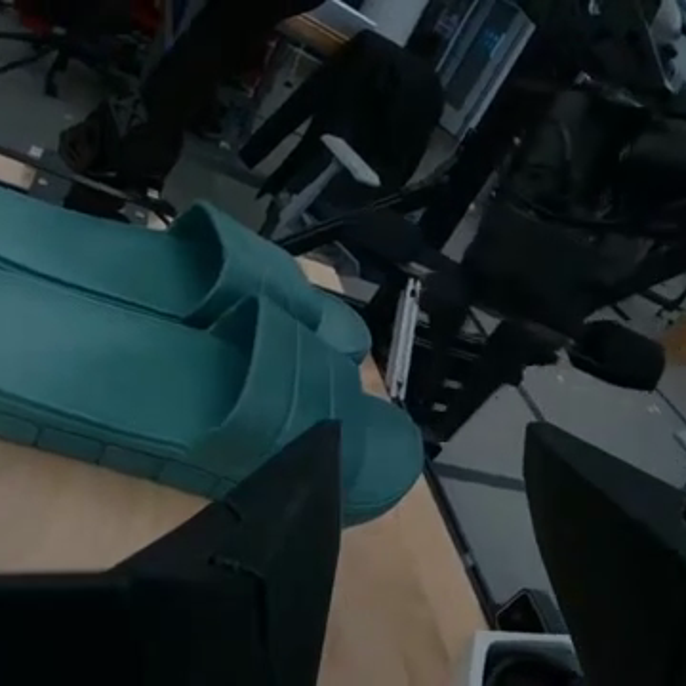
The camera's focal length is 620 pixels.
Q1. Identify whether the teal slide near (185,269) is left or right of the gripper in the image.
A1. left

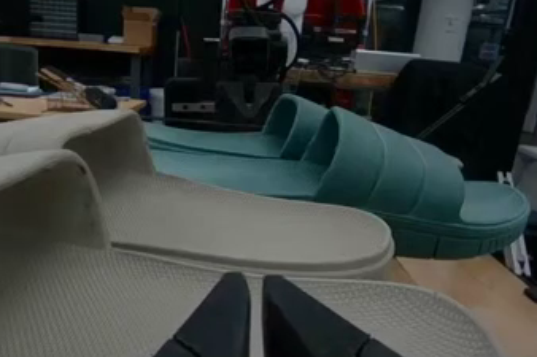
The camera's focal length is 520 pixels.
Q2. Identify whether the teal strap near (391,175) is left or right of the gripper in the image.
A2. right

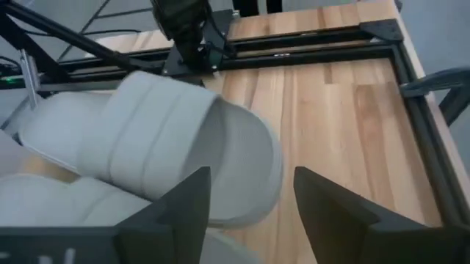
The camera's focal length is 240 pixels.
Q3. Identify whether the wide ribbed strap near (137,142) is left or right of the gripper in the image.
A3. left

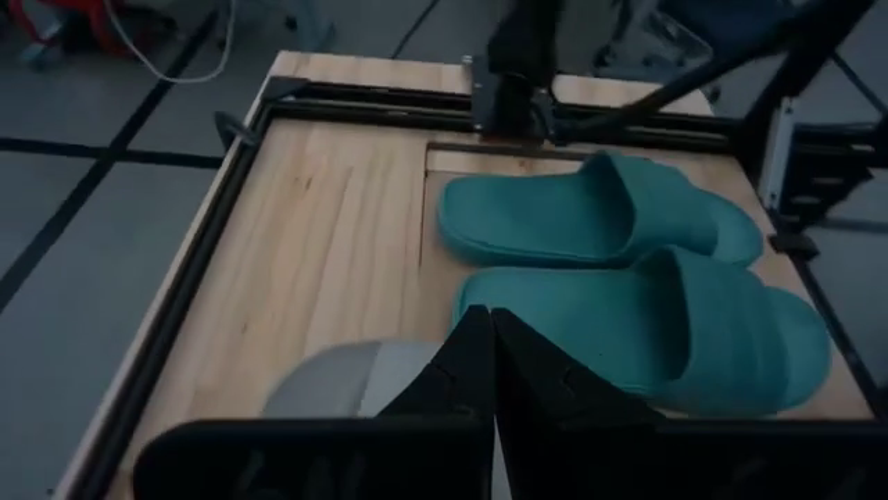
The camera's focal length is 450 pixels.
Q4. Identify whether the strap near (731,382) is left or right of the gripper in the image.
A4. right

